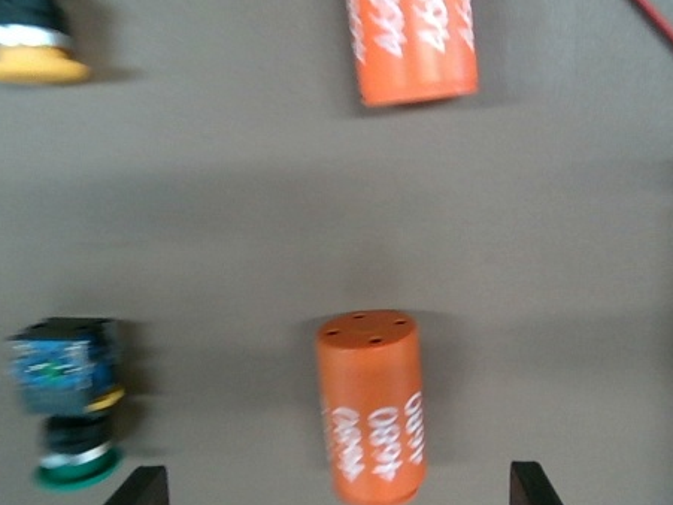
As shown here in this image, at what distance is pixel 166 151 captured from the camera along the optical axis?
26.9cm

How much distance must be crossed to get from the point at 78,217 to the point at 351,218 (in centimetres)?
13.0

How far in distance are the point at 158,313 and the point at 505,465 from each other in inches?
7.59

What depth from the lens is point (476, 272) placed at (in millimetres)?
267

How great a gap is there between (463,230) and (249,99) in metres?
0.112

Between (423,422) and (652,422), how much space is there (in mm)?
115

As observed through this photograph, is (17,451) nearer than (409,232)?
No

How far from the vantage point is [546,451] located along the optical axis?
0.945 feet

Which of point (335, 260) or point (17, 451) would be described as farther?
point (17, 451)

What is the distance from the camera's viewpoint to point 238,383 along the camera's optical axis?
0.979 feet

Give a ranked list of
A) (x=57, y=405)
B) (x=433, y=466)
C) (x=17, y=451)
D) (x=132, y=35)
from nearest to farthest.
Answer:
(x=132, y=35)
(x=57, y=405)
(x=433, y=466)
(x=17, y=451)

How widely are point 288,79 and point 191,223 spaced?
0.265ft

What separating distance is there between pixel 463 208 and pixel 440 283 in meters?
0.037

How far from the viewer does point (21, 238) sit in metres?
0.290

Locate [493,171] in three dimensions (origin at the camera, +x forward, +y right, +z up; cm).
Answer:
(25.3, 7.0, 3.6)

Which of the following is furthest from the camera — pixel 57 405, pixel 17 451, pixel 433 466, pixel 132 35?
pixel 17 451

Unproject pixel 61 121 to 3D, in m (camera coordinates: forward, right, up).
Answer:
(0.271, -0.124, 0.059)

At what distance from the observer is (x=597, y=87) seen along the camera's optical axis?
238mm

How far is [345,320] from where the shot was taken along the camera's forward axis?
0.890ft

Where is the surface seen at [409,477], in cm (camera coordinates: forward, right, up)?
(25.9, 3.3, -10.2)

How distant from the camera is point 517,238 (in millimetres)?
260

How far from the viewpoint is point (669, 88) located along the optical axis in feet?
0.769
